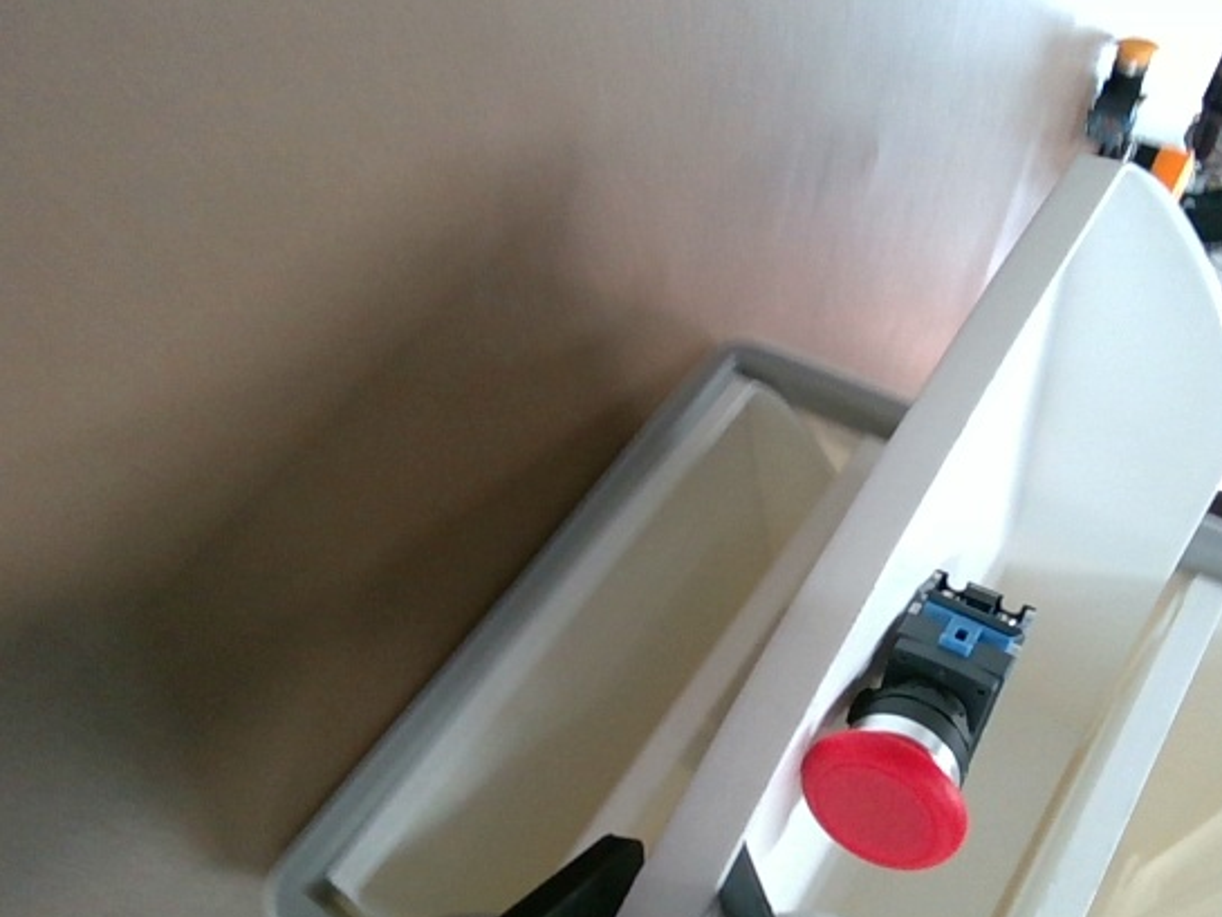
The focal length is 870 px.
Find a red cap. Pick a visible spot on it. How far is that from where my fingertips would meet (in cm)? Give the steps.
Where the fingertips would meet: at (669, 874), depth ≈ 16.4 cm
Red cap: at (880, 794), depth ≈ 18.2 cm
Ahead = object depth - fingertip depth = 18.2 - 16.4 = 1.8 cm
Right of the fingertips ≈ 4.3 cm
Down from the fingertips ≈ -1.0 cm
Straight-line distance = √(ahead² + right² + down²) = √(1.8² + 4.3² + (-1.0)²) = 4.8 cm
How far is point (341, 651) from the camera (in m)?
0.274
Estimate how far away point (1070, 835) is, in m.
0.267
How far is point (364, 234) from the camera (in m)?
0.214
